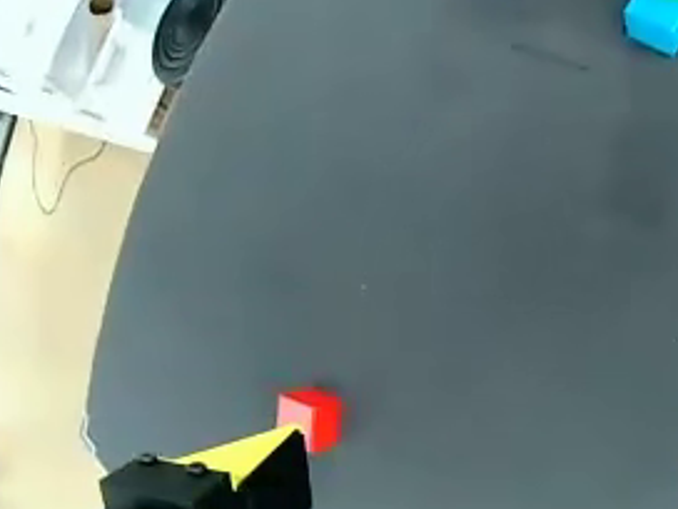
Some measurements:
In this image, the depth of the surface at (248, 28) is roughly 0.416 meters.
The distance between the lens and the surface at (377, 472) is 0.313 meters.
In camera coordinates, the surface at (360, 215) has a depth of 0.332 meters.
The camera sees the surface at (190, 76) at a depth of 0.451 meters.
